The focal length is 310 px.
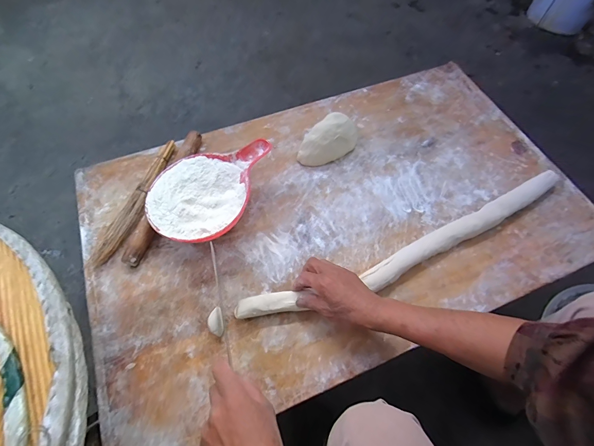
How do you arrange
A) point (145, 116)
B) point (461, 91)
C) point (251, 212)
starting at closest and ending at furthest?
1. point (251, 212)
2. point (461, 91)
3. point (145, 116)

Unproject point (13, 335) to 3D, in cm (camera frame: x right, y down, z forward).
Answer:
(-32.2, 12.8, 35.1)

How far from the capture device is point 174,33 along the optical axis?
1.311 meters

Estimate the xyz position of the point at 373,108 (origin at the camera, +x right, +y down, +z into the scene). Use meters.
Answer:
(0.173, -0.256, 0.693)

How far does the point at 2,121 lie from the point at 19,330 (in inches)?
45.75

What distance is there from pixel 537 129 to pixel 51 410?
1.594m

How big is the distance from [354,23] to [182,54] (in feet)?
2.533

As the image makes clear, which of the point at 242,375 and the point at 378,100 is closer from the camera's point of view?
the point at 242,375

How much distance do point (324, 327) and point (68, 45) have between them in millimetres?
1632

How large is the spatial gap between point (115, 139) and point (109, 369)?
933 mm

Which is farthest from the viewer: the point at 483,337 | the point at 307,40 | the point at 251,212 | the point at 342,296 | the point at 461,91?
the point at 307,40

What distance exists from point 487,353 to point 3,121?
156.1cm

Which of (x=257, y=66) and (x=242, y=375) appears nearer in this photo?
(x=242, y=375)

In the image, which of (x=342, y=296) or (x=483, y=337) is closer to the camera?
(x=483, y=337)

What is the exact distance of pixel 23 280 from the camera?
15.32 inches

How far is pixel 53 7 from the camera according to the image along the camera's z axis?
5.113 feet

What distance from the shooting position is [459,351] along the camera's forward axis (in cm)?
34.1

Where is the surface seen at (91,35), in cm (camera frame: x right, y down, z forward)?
(-89.4, -81.7, 134.6)

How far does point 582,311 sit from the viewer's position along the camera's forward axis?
39.6cm

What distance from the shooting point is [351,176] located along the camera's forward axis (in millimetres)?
605

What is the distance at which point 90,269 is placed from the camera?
51.4 centimetres

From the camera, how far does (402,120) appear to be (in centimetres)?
66.8

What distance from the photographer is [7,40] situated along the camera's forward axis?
144.4 centimetres
